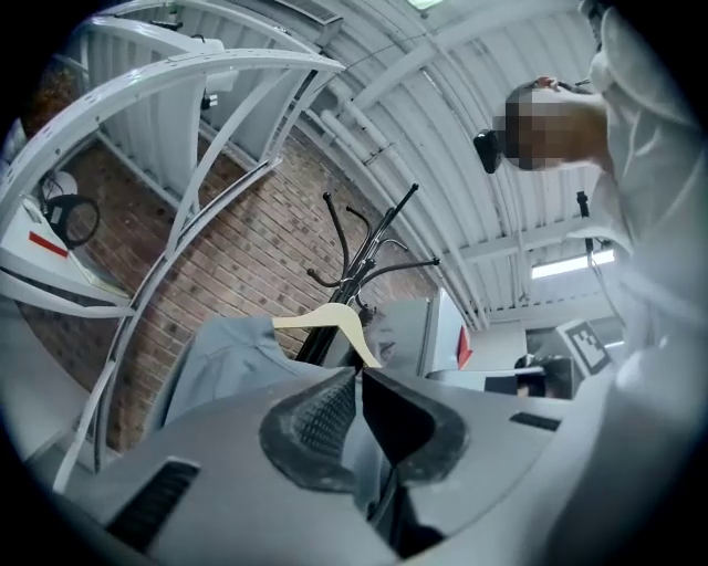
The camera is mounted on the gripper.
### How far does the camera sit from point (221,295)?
Approximately 2.0 ft.

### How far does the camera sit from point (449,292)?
Approximately 7.3 ft.

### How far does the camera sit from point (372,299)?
Approximately 4.1 ft.

